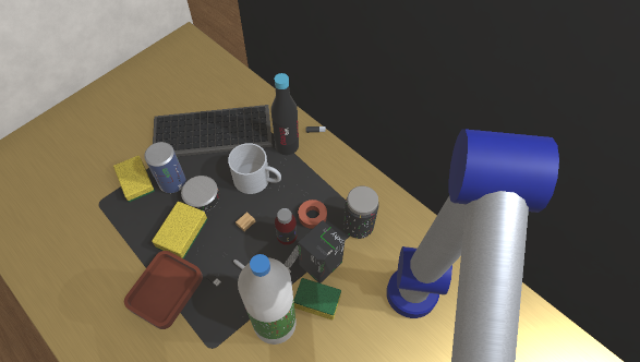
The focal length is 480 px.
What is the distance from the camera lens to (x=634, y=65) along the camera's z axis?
81.8 centimetres

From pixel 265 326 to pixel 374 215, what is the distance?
0.324 meters

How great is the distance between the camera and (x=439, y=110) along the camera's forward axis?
3.979ft

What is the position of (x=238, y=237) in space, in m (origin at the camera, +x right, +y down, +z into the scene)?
(-0.186, 0.128, 1.081)

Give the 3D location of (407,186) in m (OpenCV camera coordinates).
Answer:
(0.270, 0.021, 1.536)

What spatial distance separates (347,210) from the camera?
1.010 m

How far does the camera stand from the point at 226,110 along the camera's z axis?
4.132ft

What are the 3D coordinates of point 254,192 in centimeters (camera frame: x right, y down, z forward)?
(-15.6, 2.8, 114.0)

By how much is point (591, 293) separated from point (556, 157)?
0.900 metres

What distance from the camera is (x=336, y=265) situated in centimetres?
102.7

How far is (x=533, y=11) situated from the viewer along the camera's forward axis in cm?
88.5

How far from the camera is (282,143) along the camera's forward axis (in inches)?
45.89

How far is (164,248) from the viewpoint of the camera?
103.5cm

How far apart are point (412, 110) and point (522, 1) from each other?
0.435 metres

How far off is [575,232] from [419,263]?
1.715ft

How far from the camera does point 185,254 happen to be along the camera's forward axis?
3.456 feet

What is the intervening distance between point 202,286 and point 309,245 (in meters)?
0.262
